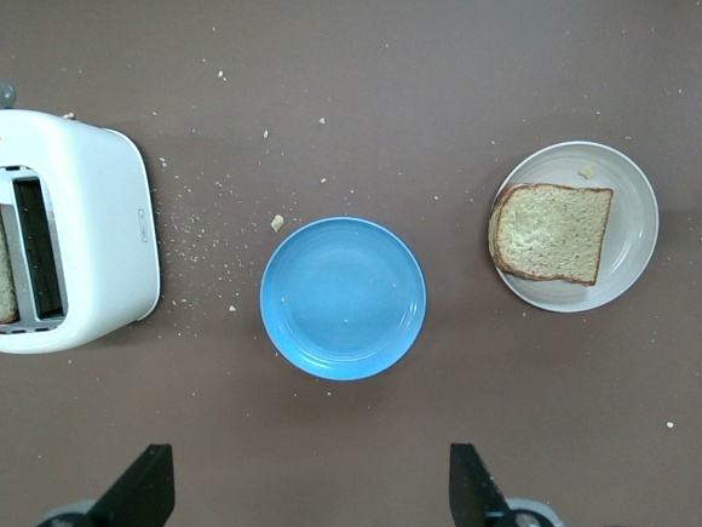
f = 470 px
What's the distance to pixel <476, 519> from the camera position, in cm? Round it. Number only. 12
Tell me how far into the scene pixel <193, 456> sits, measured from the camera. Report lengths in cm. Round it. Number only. 61
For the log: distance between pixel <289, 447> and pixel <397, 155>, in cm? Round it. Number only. 39
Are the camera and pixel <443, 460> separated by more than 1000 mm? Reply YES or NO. NO
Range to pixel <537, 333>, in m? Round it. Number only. 0.58
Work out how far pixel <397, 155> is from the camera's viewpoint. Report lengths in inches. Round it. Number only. 22
